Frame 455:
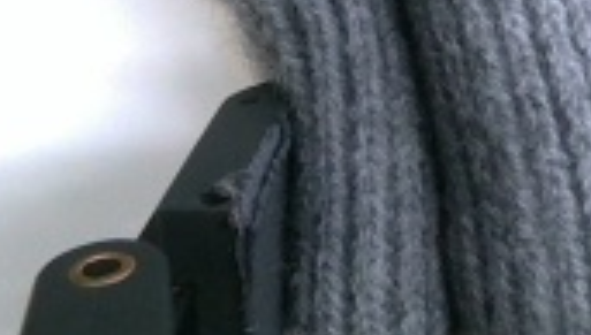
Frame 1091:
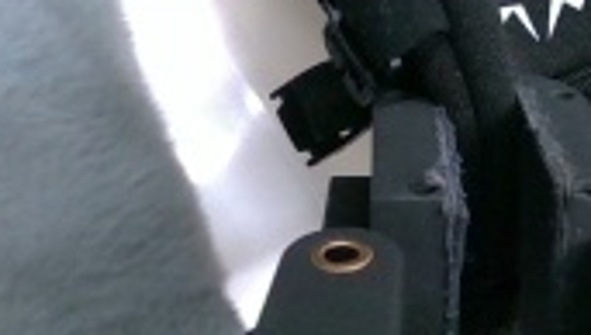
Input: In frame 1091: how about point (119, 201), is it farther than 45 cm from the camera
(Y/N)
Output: N
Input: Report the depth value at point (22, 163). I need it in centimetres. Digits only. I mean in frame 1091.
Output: 18.8
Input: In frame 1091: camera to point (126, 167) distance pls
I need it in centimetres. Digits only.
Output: 19.6
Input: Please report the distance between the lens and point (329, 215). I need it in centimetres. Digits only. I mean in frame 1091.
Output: 8.9
